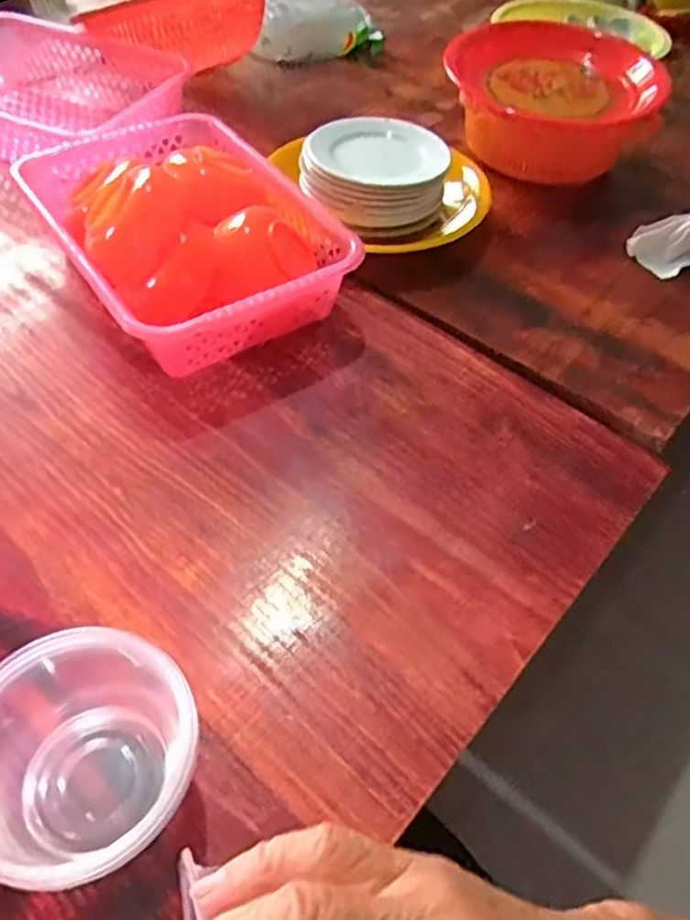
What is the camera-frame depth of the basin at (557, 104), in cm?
85.5
